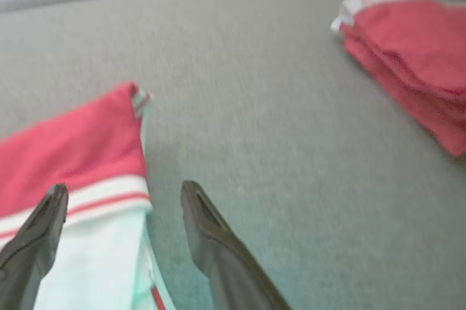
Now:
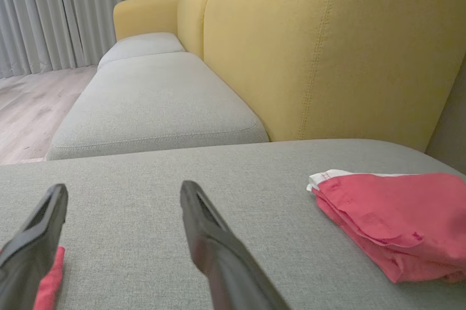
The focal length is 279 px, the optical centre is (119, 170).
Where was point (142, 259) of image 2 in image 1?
hidden
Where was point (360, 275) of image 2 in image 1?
[402, 145]
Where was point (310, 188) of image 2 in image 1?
[337, 24]
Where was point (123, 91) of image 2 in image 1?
out of view
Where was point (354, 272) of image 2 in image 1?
[394, 142]
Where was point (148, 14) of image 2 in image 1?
out of view
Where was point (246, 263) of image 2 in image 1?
on the gripper
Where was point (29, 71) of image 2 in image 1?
out of view
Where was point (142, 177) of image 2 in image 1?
[93, 24]
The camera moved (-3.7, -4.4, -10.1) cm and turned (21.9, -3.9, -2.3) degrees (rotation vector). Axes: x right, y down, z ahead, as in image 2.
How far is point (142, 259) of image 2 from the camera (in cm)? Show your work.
In image 1: hidden, so can't triangulate
Depth by eye ≈ 28.8 cm
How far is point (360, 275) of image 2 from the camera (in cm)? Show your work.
In image 1: (402, 145)
Lens distortion: too large to triangulate
Depth by eye ≈ 24.4 cm
